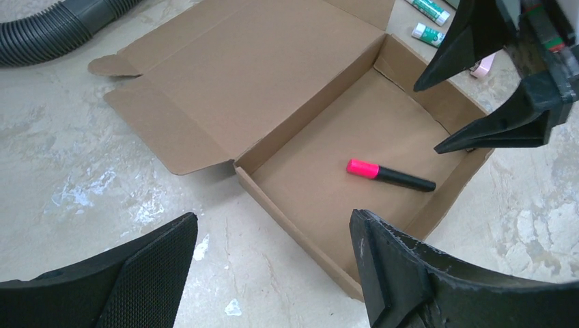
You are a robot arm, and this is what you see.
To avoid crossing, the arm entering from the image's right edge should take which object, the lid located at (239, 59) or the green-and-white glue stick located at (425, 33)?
The green-and-white glue stick
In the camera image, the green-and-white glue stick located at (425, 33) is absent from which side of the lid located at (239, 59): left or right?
Left
